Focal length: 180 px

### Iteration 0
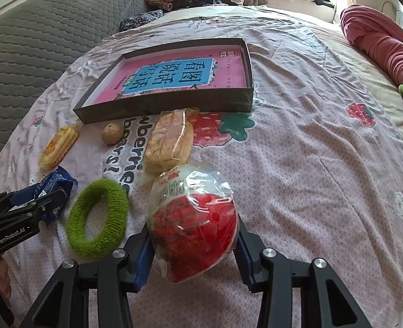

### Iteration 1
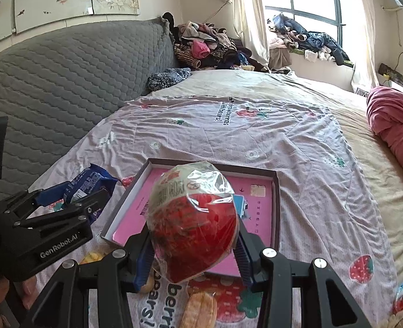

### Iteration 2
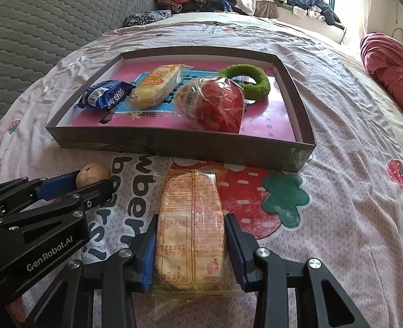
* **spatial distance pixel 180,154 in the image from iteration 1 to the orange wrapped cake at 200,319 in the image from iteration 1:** 376 mm.
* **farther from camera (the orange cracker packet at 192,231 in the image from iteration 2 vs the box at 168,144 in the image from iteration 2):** The box.
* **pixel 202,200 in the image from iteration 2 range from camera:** 106 mm.
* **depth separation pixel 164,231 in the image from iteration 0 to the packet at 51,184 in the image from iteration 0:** 82 mm.
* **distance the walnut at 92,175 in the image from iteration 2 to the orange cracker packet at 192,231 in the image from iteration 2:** 105 mm.
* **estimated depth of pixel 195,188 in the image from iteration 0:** 90 mm.
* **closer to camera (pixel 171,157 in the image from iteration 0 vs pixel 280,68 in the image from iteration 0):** Pixel 171,157 in the image from iteration 0.
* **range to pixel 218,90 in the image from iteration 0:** 206 mm.
